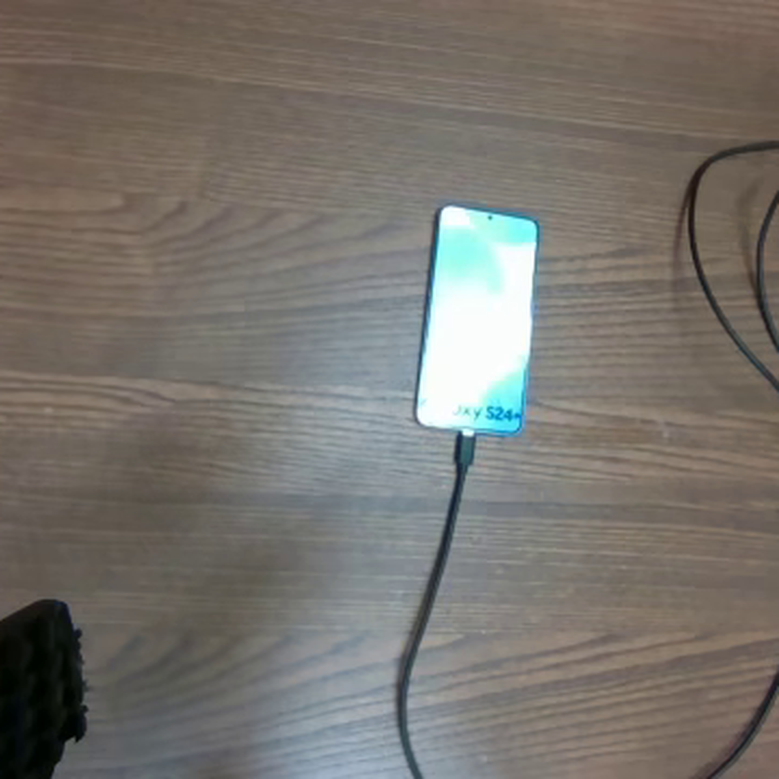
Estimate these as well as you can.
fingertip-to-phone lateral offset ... 1.6 in right.
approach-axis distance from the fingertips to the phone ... 15.2 in.
